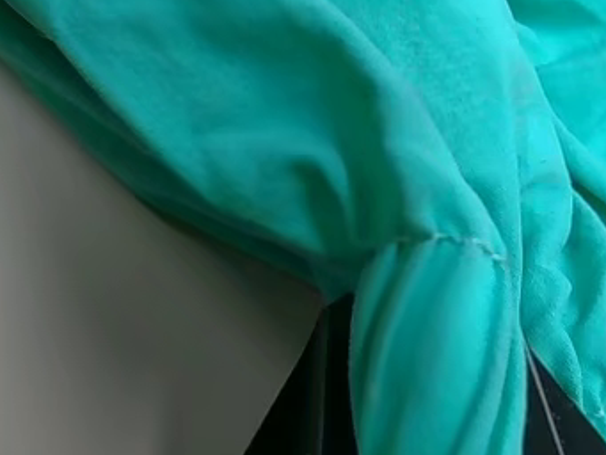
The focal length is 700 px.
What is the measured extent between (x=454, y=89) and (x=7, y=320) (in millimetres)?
84

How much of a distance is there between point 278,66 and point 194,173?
18 millimetres

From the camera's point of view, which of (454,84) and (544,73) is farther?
(544,73)

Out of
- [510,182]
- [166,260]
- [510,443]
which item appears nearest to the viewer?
[510,443]

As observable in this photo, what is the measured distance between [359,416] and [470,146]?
0.124ft

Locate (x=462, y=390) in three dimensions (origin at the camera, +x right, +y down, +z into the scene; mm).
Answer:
(14, 14, 59)

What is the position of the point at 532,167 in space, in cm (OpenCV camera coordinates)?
(3.6, -0.9, 10.6)

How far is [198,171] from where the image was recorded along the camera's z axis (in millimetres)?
95

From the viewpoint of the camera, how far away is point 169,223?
0.382ft

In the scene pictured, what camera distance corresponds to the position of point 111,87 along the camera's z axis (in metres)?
0.098

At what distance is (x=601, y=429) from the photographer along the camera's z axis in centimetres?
9.2

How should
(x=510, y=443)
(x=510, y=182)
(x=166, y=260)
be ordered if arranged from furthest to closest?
(x=166, y=260), (x=510, y=182), (x=510, y=443)

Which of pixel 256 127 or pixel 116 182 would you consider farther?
pixel 116 182

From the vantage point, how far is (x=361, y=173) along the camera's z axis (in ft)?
0.263

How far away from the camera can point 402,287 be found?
0.213ft

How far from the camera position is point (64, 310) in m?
0.122

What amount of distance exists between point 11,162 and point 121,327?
3.6 centimetres

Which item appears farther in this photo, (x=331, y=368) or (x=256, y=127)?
(x=256, y=127)

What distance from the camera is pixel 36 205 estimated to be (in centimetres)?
12.4

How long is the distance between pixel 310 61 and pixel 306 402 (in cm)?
4.2

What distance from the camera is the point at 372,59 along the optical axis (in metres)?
0.082

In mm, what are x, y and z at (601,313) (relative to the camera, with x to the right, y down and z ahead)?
(44, 13, 99)

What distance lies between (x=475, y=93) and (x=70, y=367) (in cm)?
8.0
